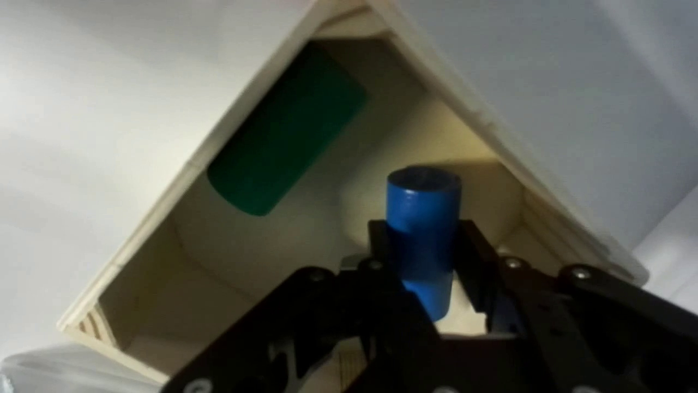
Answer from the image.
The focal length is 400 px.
> camera to pixel (18, 351) distance pls
Measure in cm. Return JSON.
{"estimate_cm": 19.9}
> Judging from the image, how far is pixel (171, 227) from pixel (230, 271)? Measure in cm. Return JSON.
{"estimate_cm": 3.4}
> Find which of pixel (158, 53) and pixel (171, 227) lies farther from the camera. Return JSON.
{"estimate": "pixel (171, 227)"}
> What is the depth value of pixel (426, 88)? Measure in cm. Return JSON.
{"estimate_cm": 16.2}
> What's the range from the camera to pixel (684, 129)? Measure in cm. Return JSON.
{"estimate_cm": 18.2}
> What's the depth of pixel (565, 47) in this frame? Measure in cm. Return JSON.
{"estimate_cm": 16.2}
> Let me know the depth of pixel (230, 271). Measure in cm. Return JSON.
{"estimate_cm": 18.8}
> Can you measure pixel (18, 351) to pixel (158, 53)? Measure in cm. Return JSON.
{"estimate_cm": 16.8}
